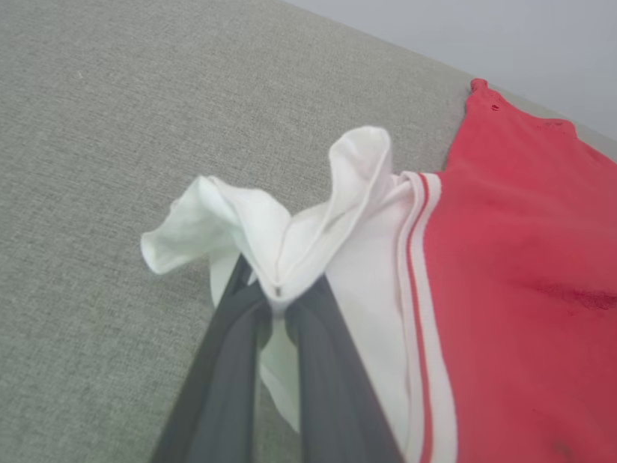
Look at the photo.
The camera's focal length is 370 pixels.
Prompt: what depth is the surface at (147, 395) at
Measure in centimetres.
Response: Approximately 13.7 centimetres.

Prompt: Who's closer to the camera, the surface at (584, 22) or the surface at (325, 368)?
Response: The surface at (325, 368).

Prompt: distance from camera to the surface at (31, 389), in centimetres?
Response: Approximately 12.7 centimetres.

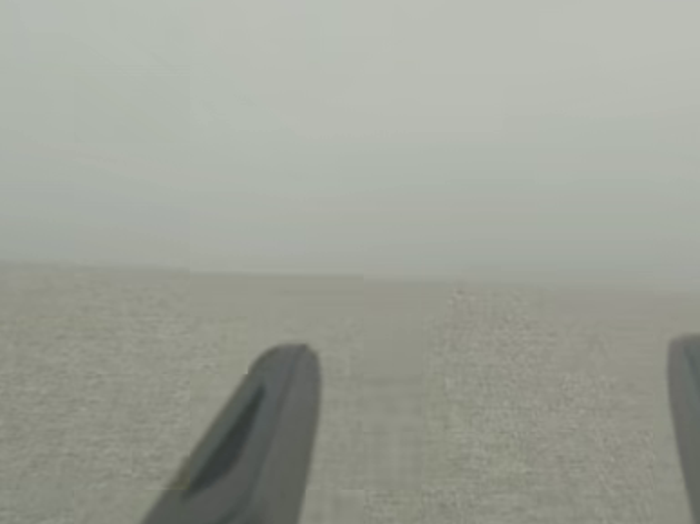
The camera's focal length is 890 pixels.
Prompt: what depth is the surface at (586, 69) at
Measure in centimetres.
Response: Approximately 57.1 centimetres.

Prompt: Who's closer to the camera, the surface at (633, 181) or the surface at (120, 327)?
Response: The surface at (120, 327).

Prompt: distance from camera to the surface at (4, 121), in centimetres?
Response: Approximately 61.7 centimetres.

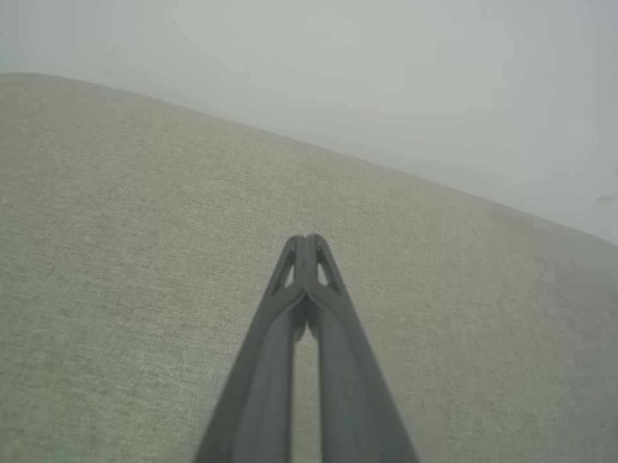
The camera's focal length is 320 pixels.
Prompt: what depth is the surface at (167, 420) at
Measure in centimetres.
Response: Approximately 16.1 centimetres.

Prompt: Who's closer to the camera, the surface at (215, 186) or the surface at (350, 122)?
Response: The surface at (215, 186).

Prompt: distance from camera to the surface at (370, 204), in centimetres?
Response: Approximately 35.2 centimetres.

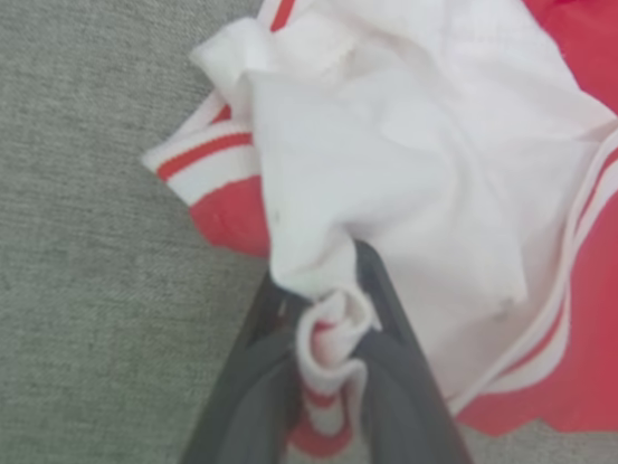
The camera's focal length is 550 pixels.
Prompt: what depth is the surface at (227, 441) at
Measure in centimetres.
Response: Approximately 6.4 centimetres.

Prompt: Who's closer to the camera, the surface at (285, 237) or the surface at (604, 66)?
Response: The surface at (285, 237).

Prompt: distance from camera to the surface at (549, 200), in centimetres?
Response: Approximately 14.1 centimetres.

